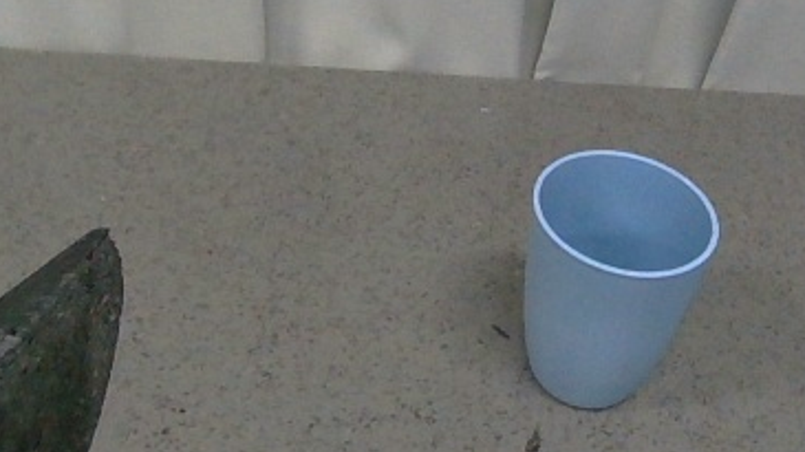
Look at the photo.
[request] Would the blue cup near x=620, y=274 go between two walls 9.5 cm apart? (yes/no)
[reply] yes
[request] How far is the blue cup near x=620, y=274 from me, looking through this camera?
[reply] I'd say 13.3 in.
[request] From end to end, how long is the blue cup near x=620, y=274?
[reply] Somewhere around 4.6 in.
